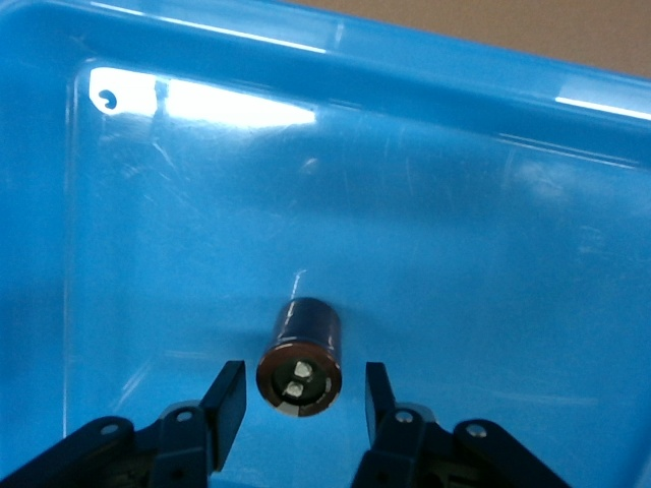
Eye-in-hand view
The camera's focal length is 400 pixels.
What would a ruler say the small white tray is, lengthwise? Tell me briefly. I can't spot any small white tray.
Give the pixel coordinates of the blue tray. (458, 203)
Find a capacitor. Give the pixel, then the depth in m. (305, 345), 0.137 m
